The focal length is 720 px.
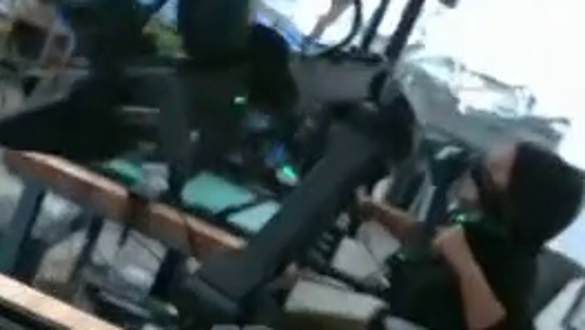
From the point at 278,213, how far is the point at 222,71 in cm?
25.2

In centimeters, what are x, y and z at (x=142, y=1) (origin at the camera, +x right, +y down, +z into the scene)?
(-10.0, -10.8, 47.7)

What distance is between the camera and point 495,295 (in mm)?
1884

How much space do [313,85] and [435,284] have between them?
1.377 m

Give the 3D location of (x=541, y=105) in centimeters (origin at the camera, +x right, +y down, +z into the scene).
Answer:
(157.5, -37.0, 498.1)

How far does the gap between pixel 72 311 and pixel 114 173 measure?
103.7 centimetres

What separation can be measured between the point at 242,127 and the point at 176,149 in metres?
0.131

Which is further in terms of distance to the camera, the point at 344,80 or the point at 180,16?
the point at 344,80

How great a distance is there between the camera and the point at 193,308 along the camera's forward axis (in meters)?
0.687

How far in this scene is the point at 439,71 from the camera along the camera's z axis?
16.544 feet

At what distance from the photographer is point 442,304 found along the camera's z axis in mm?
1942

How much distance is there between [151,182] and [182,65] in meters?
1.376

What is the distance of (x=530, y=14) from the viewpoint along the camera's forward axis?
495.4 centimetres

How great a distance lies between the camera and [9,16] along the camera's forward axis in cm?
510.7

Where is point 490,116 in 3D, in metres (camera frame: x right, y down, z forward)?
(1.271, -0.306, 5.019)

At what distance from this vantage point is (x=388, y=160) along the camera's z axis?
0.798m

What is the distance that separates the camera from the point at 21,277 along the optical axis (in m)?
1.821

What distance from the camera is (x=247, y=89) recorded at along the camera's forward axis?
1.808 ft

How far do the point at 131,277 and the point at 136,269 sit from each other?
40mm
